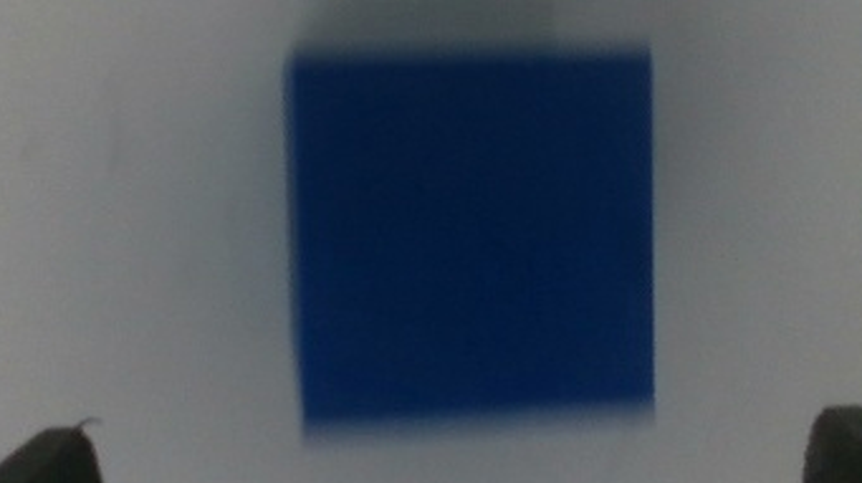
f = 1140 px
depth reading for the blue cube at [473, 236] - 16.0 cm
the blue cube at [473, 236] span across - 5.2 cm
